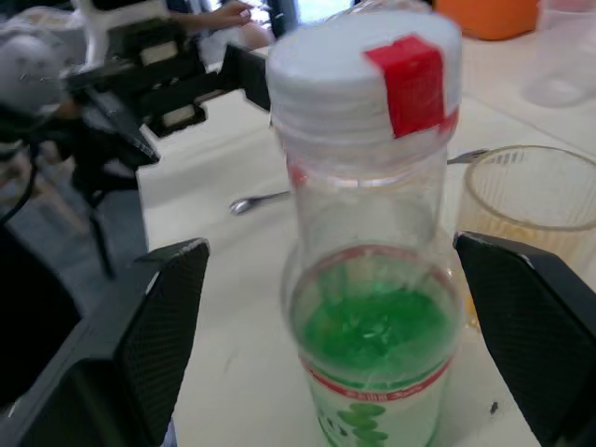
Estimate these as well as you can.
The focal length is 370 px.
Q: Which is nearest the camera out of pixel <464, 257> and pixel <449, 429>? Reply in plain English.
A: That's pixel <464, 257>.
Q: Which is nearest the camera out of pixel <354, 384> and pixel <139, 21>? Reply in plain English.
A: That's pixel <354, 384>.
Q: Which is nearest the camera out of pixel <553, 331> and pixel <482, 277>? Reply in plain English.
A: That's pixel <553, 331>.
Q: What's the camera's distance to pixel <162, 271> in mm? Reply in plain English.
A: Its depth is about 72 millimetres.
